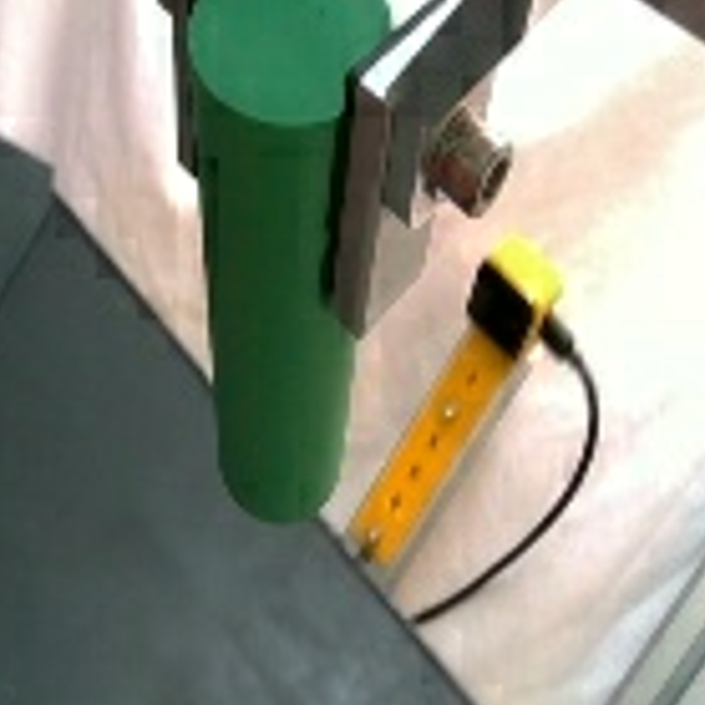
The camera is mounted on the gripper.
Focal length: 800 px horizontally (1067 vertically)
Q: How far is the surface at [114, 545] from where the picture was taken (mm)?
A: 457 mm
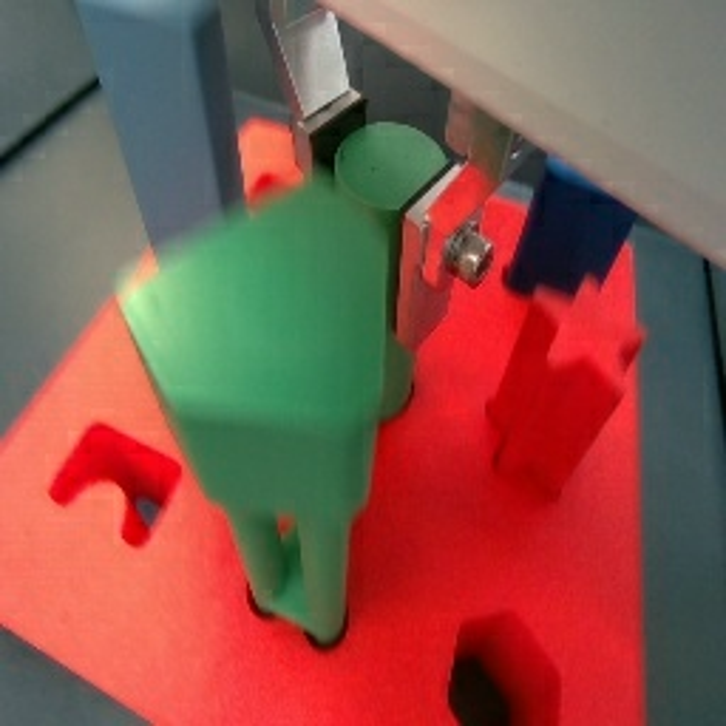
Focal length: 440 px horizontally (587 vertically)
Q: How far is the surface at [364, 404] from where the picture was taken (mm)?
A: 60 mm
